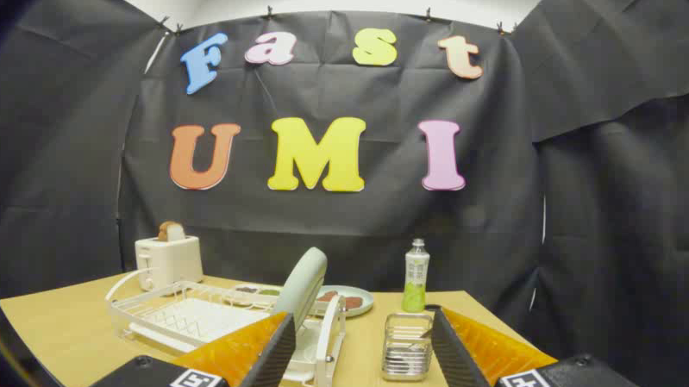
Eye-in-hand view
what is distance of the green bottle at x=416, y=277 to the camera
In millimeters, please. Digits only.
651

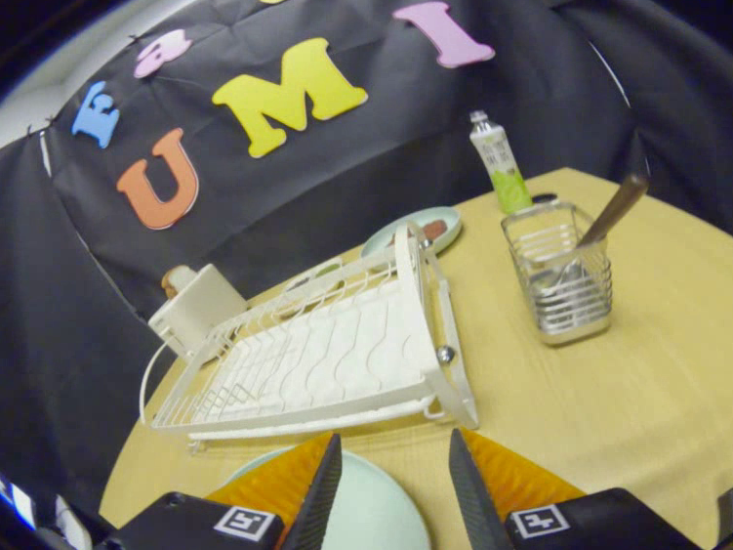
what is distance of the point at x=507, y=261 to the camera
In millimeters, please. Digits only.
399

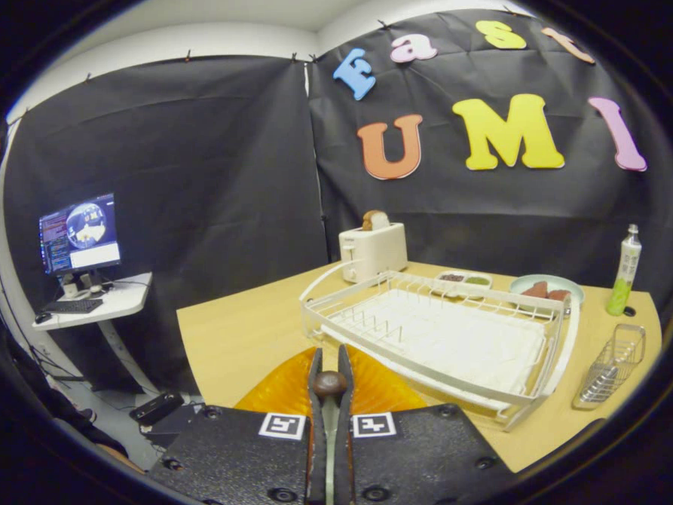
what is distance of the white dish rack at x=445, y=336 to the camera
In millimeters, please. Digits only.
353

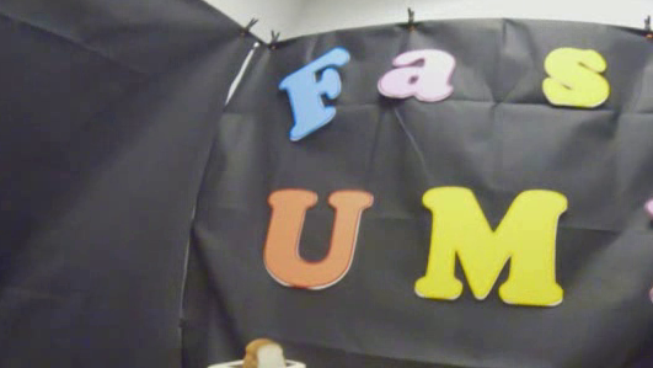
what is distance of the point at x=641, y=260 to the camera
In millimeters, please. Digits only.
686

